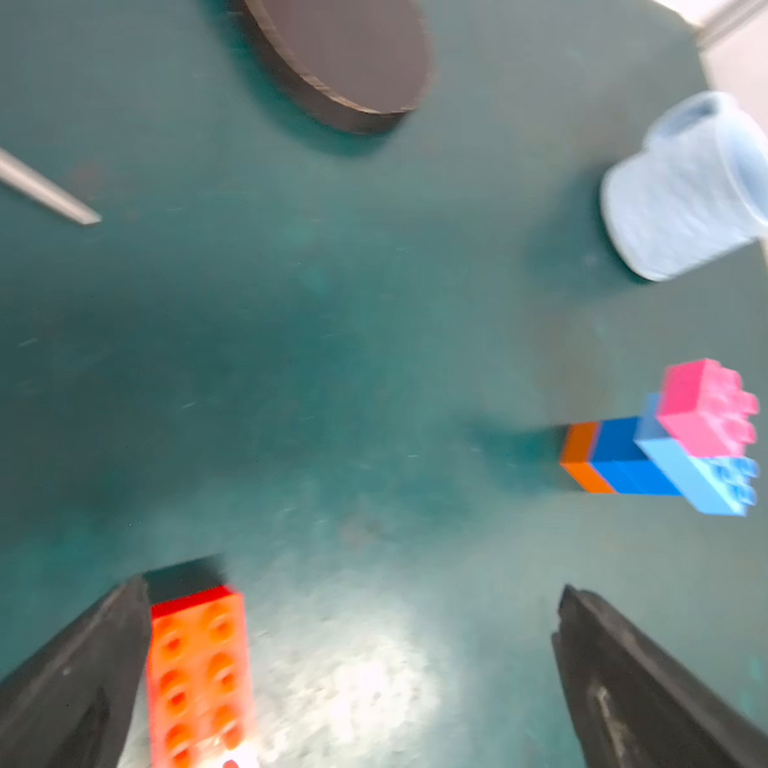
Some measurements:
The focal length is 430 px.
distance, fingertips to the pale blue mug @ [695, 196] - 35.7 cm
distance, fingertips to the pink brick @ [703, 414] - 18.8 cm
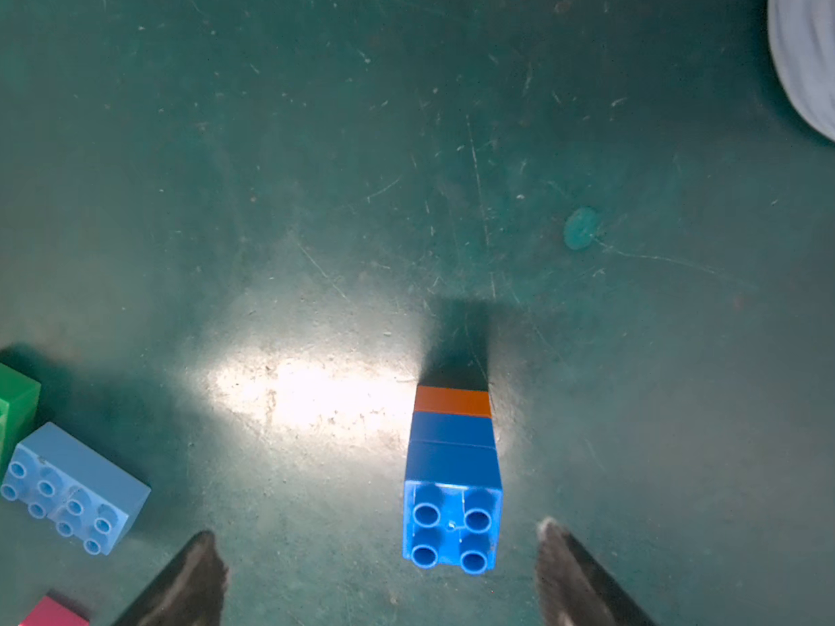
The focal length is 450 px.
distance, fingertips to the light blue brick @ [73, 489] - 20.2 cm
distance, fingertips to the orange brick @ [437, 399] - 10.4 cm
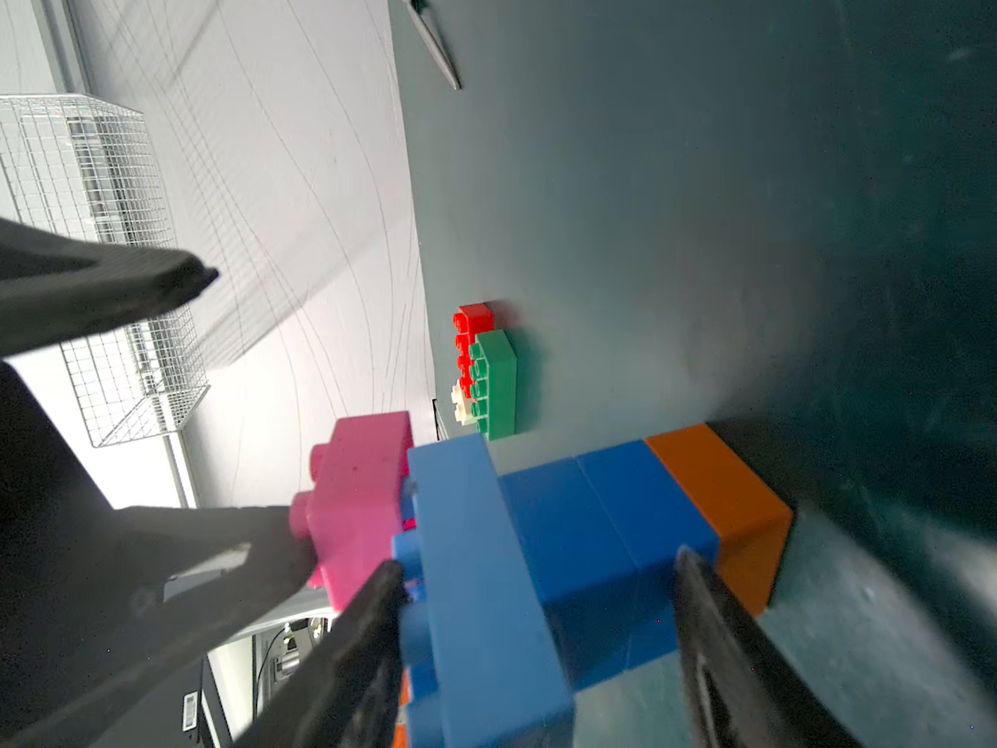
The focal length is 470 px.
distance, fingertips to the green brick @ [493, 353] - 19.2 cm
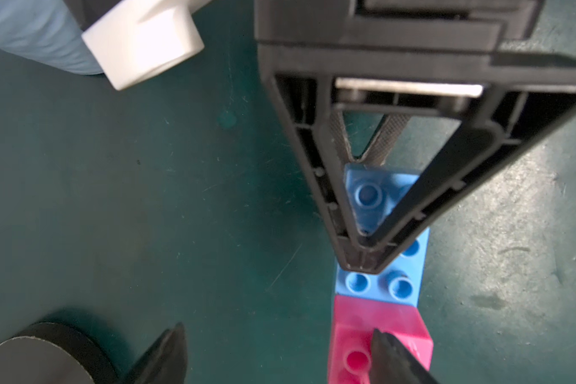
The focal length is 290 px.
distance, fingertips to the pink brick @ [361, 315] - 3.0 cm
